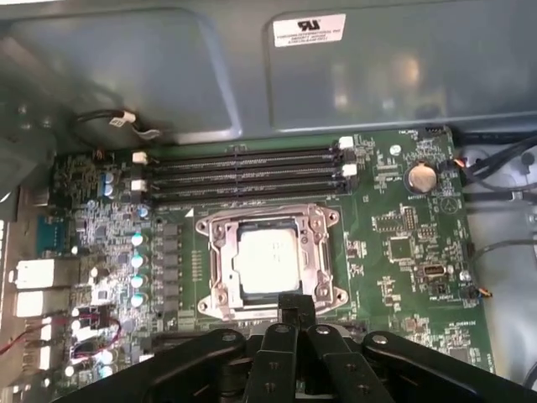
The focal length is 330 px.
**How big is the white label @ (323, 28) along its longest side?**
Maybe 3.0 centimetres.

